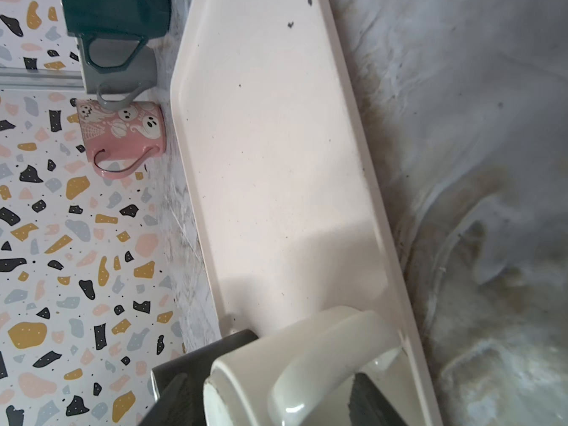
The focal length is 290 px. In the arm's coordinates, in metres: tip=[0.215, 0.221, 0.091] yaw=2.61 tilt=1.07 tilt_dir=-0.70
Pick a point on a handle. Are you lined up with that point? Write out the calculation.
Handle: pixel (363, 340)
Going straight down, the gripper lands at: (338, 354)
Gap right in the image ≈ 0.002 m
Gap up in the image ≈ 0.002 m
Image right, in the arm's axes = (cos(yaw), sin(yaw)) = (cos(2.61), sin(2.61)) = (-0.862, 0.507)
Image up, in the arm's axes = (-sin(yaw), cos(yaw)) = (-0.507, -0.862)
Move = gap right × image right + gap up × image up = 0.002 × (-0.862, 0.507) + 0.002 × (-0.507, -0.862) = (-0.003, -0.001) m
New position = tip + move = (0.215, 0.221) + (-0.003, -0.001) = (0.212, 0.220) m
Distance to move = √((-0.003)² + (-0.001)²) = 0.003 m
Lined up (within 0.02 m)? 0.003 < 0.02, so yes
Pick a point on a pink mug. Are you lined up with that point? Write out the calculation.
Pink mug: pixel (123, 134)
Going straight down, the gripper lands at: (338, 354)
Gap right in the image ≈ -0.445 m
Gap up in the image ≈ 0.064 m
Image right, in the arm's axes = (cos(yaw), sin(yaw)) = (cos(2.61), sin(2.61)) = (-0.862, 0.507)
Image up, in the arm's axes = (-sin(yaw), cos(yaw)) = (-0.507, -0.862)
Move = gap right × image right + gap up × image up = -0.445 × (-0.862, 0.507) + 0.064 × (-0.507, -0.862) = (0.351, -0.281) m
New position = tip + move = (0.215, 0.221) + (0.351, -0.281) = (0.566, -0.060) m
Distance to move = √(0.351² + (-0.281)²) = 0.450 m
Lined up (within 0.02 m)? 0.450 ≥ 0.02, so no
